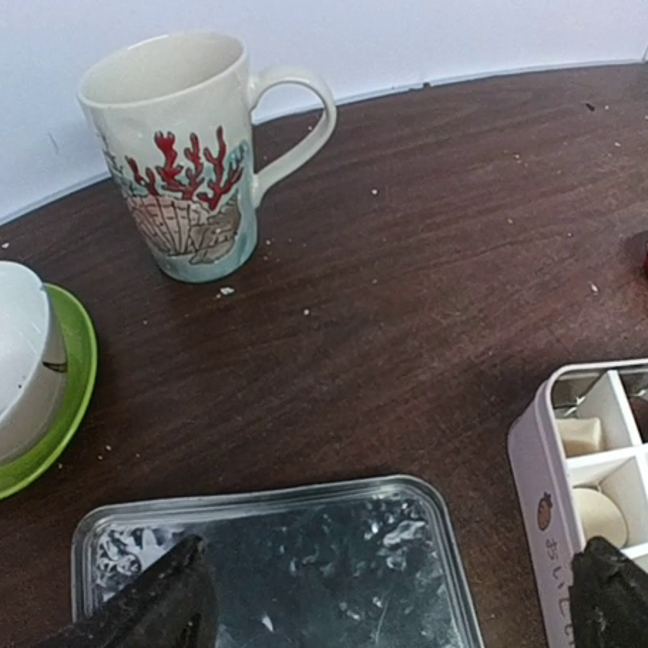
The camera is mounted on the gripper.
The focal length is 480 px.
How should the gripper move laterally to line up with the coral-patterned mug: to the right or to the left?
left
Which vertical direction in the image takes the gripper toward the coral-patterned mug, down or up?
up
